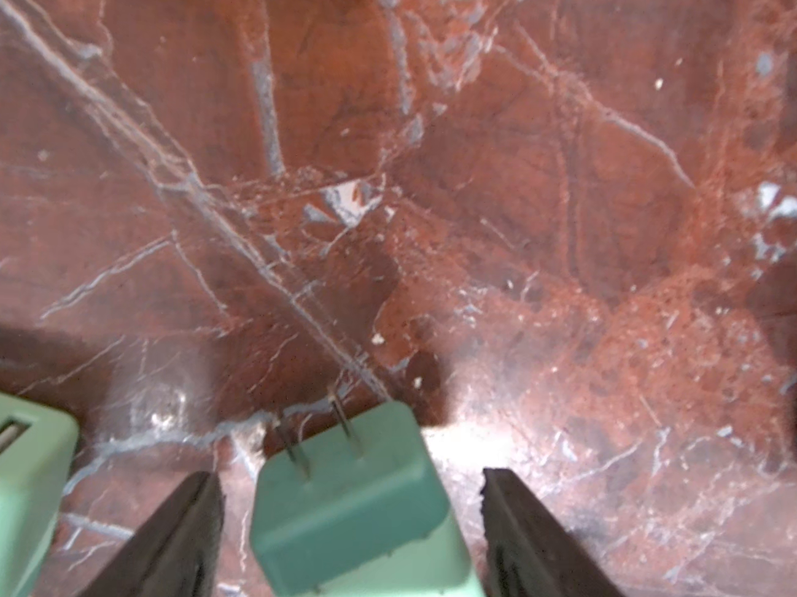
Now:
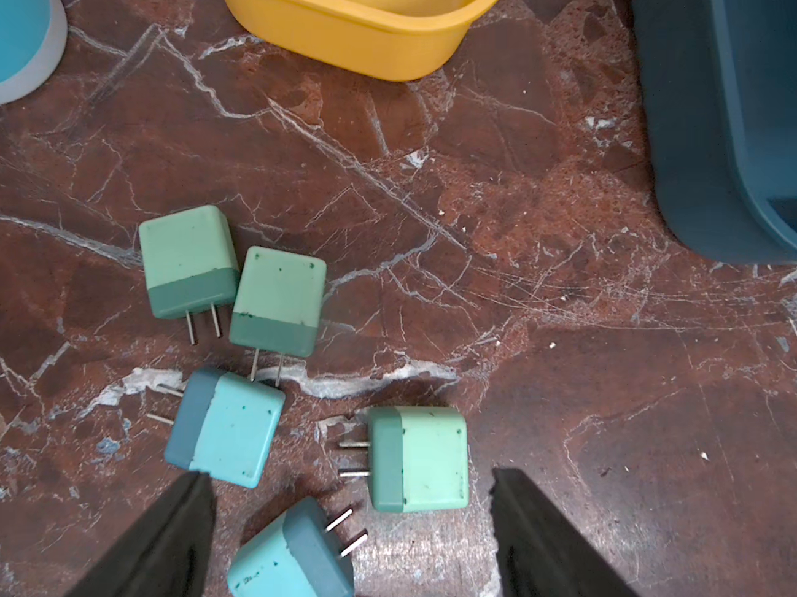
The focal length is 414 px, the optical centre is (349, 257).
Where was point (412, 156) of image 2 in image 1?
[341, 192]
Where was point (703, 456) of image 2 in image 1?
out of view
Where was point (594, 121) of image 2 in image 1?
[775, 196]
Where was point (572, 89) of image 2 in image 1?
[766, 105]
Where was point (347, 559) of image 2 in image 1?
out of view
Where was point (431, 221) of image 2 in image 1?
[352, 353]
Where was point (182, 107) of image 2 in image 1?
out of view
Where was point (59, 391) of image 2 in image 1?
out of view
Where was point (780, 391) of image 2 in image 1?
out of view
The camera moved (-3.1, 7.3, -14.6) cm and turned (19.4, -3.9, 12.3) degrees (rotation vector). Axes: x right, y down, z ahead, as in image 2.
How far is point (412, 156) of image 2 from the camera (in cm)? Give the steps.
Match in image 1: (341, 192)
Lens distortion: small
Corrected for the turn = (341, 192) rotated by (-19.4, 3.9, -12.3) degrees = (371, 333)
Disparity in y = 333 - 156 = 177 px
Pixels from centre = 333 - 257 = 76 px
Depth = (focal length · move down - pixels from centre · move ahead) / disparity = (414 · 7.3 - 76 · (-14.6)) / 177 = (3022.2 - (-1109.6)) / 177 = 4131.8 / 177 = 23.3 cm
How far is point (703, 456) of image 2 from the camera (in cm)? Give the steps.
Match in image 1: out of view, so can't triangulate
Depth ≈ 22.4 cm
